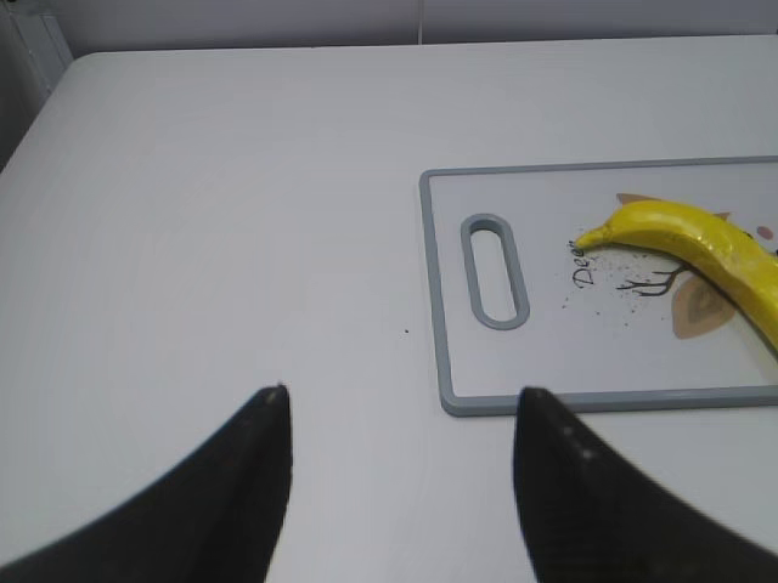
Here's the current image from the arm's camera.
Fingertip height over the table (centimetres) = 23
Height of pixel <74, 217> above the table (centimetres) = 0
